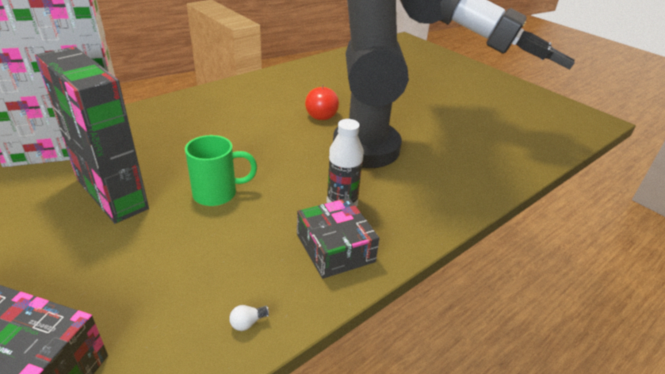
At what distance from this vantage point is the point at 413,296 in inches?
70.24

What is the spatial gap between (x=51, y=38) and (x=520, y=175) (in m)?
0.81

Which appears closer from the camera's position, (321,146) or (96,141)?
(96,141)

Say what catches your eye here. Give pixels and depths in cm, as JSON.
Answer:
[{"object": "box", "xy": [337, 237], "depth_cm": 63.8}, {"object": "bulb", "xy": [246, 316], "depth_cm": 55.6}, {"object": "mug", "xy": [215, 172], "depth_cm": 71.6}]

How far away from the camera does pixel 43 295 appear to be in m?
0.60

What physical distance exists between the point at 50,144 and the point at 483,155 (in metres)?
0.78

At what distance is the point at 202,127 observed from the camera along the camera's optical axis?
941 millimetres

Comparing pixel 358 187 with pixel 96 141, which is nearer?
pixel 96 141

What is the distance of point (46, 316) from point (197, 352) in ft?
0.53

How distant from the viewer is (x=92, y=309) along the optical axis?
58.3 centimetres

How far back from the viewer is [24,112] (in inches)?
29.91

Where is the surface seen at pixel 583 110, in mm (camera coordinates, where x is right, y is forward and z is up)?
(583, 1093, 178)

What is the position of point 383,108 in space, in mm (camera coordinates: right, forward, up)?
(88, 816, 137)

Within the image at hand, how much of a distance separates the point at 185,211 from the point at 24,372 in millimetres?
337

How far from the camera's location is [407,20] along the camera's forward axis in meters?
2.74

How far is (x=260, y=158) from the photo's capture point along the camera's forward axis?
0.86 metres

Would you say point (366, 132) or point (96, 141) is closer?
point (96, 141)

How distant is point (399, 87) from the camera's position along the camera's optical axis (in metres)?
0.77
